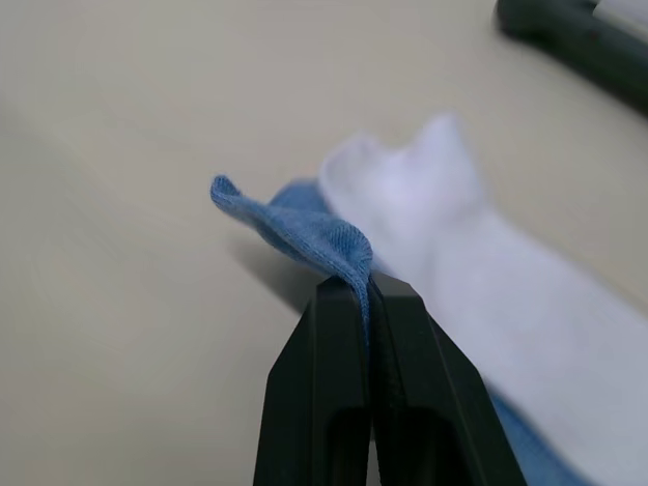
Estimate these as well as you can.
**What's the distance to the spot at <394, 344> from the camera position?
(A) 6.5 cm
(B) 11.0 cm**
(A) 6.5 cm

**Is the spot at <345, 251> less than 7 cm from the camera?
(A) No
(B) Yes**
(A) No

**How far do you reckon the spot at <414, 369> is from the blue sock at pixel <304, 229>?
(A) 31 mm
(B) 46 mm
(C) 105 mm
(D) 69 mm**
(B) 46 mm

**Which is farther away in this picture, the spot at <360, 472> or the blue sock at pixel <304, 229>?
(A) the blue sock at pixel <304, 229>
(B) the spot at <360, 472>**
(A) the blue sock at pixel <304, 229>

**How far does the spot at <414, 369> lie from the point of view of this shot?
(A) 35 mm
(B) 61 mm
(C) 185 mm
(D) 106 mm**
(B) 61 mm

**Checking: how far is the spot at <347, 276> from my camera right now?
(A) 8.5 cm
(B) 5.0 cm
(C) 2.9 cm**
(A) 8.5 cm

